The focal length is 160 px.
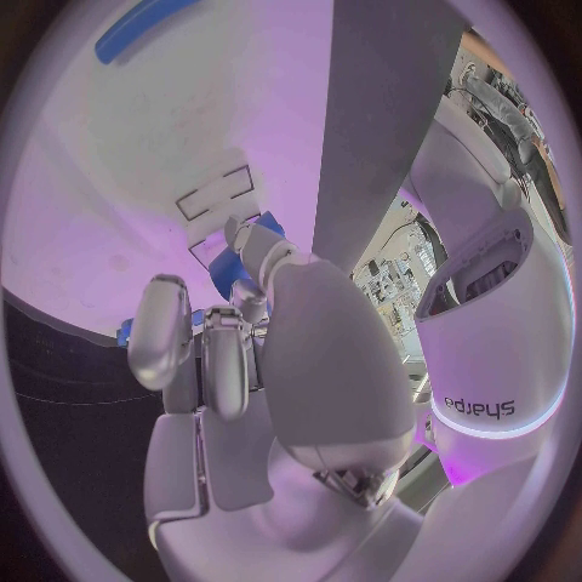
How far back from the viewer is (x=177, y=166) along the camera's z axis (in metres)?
0.083

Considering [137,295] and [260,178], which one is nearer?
[260,178]

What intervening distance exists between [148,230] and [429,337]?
0.326m

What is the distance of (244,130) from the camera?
8.4 cm

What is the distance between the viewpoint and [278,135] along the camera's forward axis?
0.095 metres

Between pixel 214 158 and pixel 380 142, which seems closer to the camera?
pixel 214 158

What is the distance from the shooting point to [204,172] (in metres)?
0.096

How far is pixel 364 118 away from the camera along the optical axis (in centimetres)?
9.8

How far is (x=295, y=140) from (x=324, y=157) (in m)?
0.033

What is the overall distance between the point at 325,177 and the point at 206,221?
11.3cm

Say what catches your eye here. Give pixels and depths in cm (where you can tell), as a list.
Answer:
- blue block (237,260)
- socket (217,195): 10.3 cm

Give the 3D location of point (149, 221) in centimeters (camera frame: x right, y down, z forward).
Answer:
(-11.0, -4.5, 10.1)

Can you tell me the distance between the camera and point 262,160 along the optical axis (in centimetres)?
10.6

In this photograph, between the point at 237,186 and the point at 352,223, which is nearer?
the point at 237,186

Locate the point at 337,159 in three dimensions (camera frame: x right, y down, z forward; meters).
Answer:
(0.049, -0.097, 0.128)

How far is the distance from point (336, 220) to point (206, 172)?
0.165 metres

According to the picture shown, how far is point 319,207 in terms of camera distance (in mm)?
174

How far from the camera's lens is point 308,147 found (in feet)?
0.359
